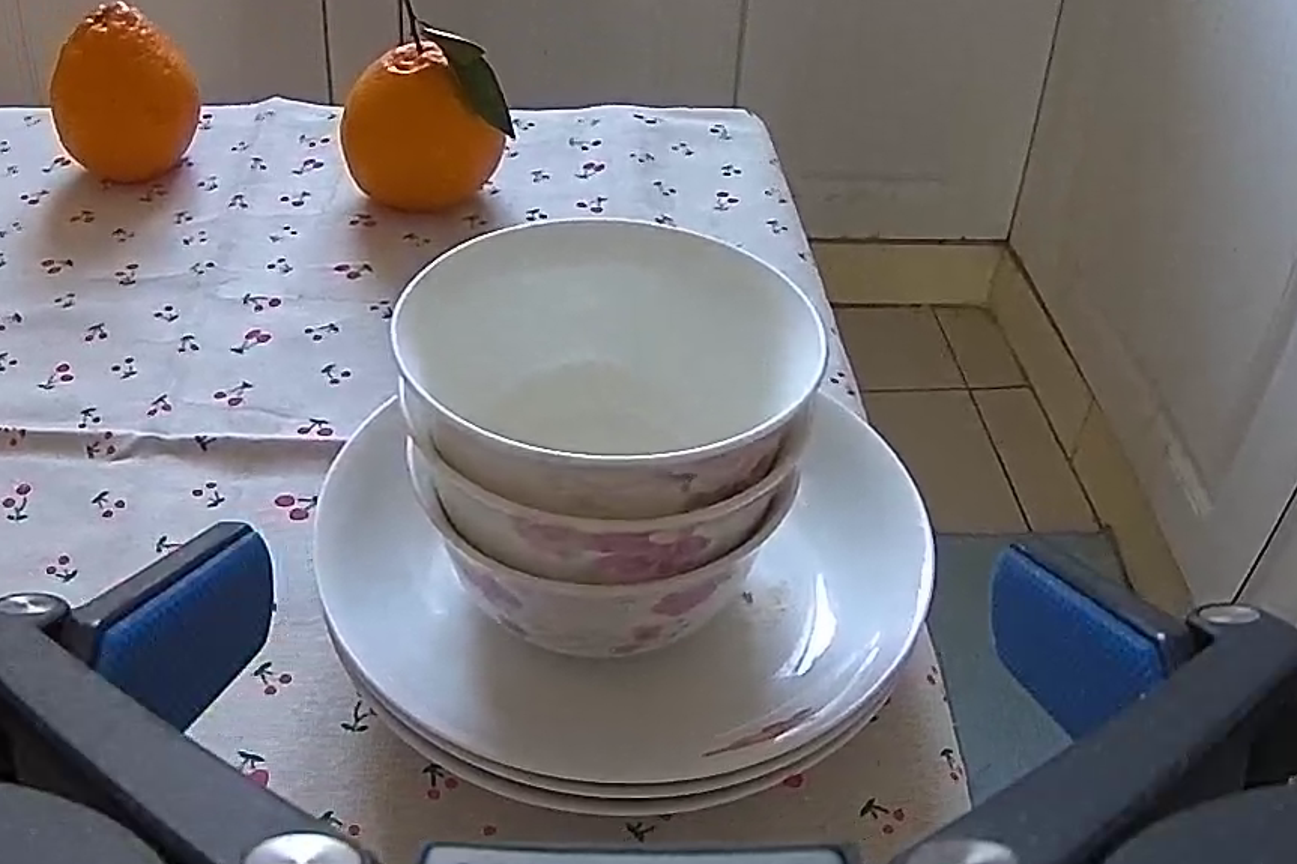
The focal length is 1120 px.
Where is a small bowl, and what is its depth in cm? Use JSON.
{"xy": [585, 367], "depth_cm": 31.7}
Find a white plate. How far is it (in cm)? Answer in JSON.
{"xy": [827, 618], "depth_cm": 31.4}
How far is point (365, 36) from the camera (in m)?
1.200
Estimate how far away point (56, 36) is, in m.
1.162
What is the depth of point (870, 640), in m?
0.292
